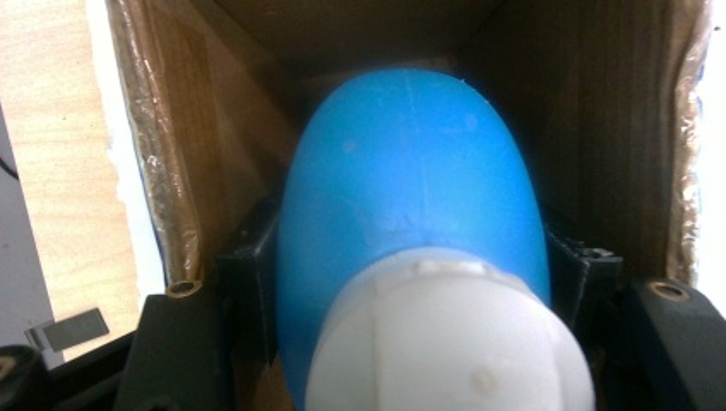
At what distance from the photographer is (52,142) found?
256 mm

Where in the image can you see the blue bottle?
(411,206)

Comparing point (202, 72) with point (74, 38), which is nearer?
point (202, 72)

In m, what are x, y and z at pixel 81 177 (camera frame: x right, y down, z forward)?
(-0.197, -0.020, 0.257)

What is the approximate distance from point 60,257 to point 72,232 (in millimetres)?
23

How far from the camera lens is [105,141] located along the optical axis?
0.822ft

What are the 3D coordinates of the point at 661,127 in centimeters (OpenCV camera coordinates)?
(5.4, -1.4, 6.7)

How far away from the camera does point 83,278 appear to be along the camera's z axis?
26.7cm

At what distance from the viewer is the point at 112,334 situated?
0.27 m

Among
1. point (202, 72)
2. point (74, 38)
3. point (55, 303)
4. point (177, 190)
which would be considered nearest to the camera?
point (177, 190)

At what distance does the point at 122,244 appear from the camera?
0.852ft

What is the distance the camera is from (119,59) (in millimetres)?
66

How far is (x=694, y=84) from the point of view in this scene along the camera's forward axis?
0.05 meters

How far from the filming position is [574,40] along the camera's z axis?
3.62 inches

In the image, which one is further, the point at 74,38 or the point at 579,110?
the point at 74,38

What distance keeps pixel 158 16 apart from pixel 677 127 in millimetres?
98

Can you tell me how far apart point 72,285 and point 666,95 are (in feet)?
1.13
